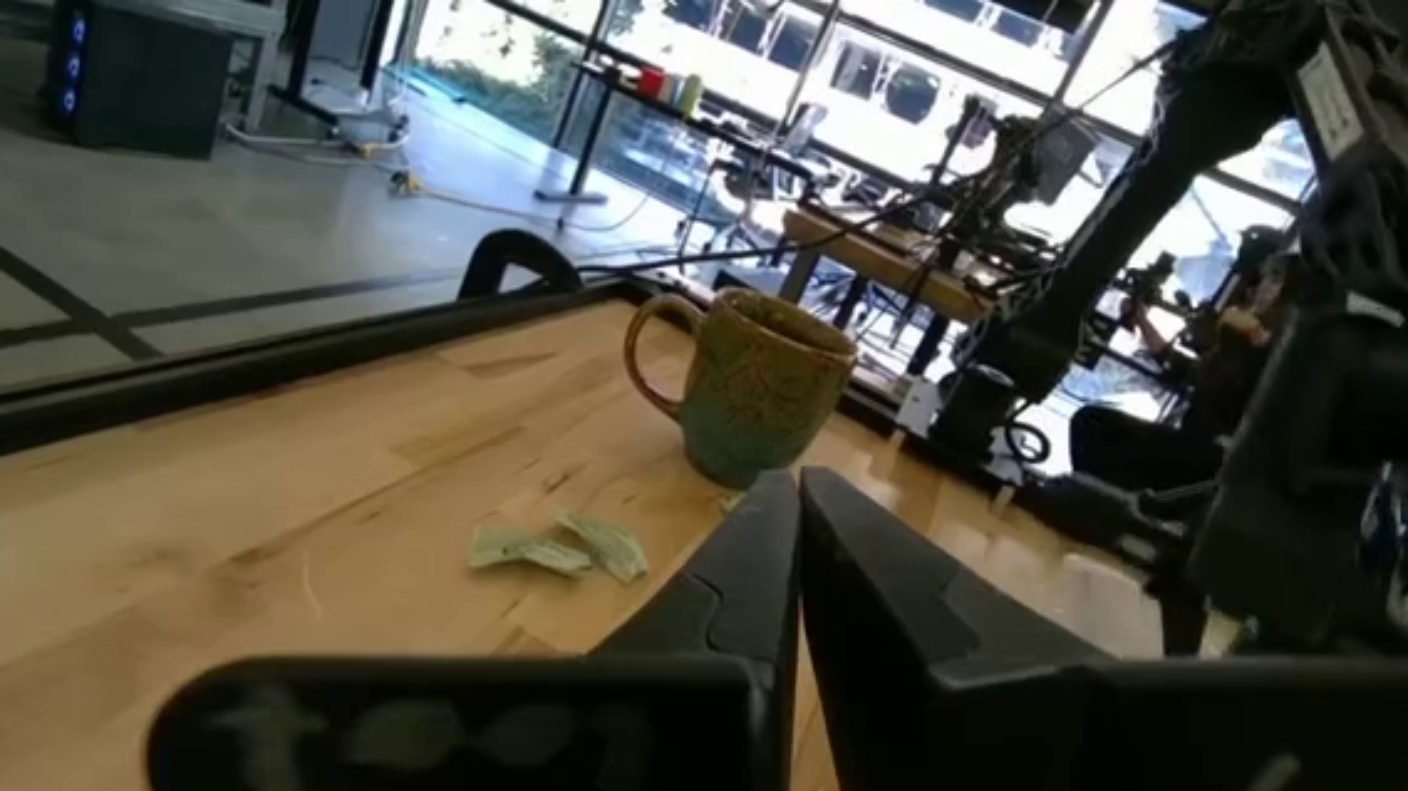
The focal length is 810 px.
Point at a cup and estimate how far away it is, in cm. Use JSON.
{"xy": [772, 358], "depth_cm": 49.8}
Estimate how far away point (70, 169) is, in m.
2.724
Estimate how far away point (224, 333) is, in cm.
220.3
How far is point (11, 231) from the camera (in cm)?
223.3
